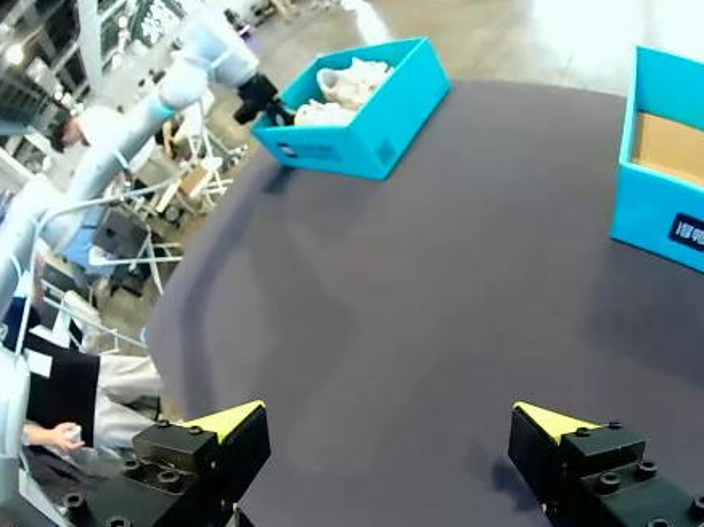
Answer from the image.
Q1. Length of the straight line joining the shoebox at (360, 132) and the point at (622, 376)? Use cm.
A1. My estimate is 52.9 centimeters.

Q2. I'd like the distance from the camera to the shoebox at (360, 132). Use cm.
A2. The shoebox at (360, 132) sits about 54.7 centimeters away.

Q3. Identify the one closer to the camera: the point at (420, 29) or the point at (558, 185).
A3. It looks like the point at (558, 185) is nearer.

Q4. From the camera, how far is the point at (357, 294)? Use cm.
A4. About 53.1 centimeters.

Q5. Has the point at (622, 376) got more than 10 centimeters of space between it and the camera? Write 1 for yes and 0 for no.
A5. 1

Q6. how much farther is the point at (286, 44) compared to the point at (434, 26)
Use cm.
A6. 204.5 centimeters more distance.

Q7. Calculate the distance from the point at (420, 29) to the point at (434, 26). Use cm.
A7. Approximately 15.0 centimeters.

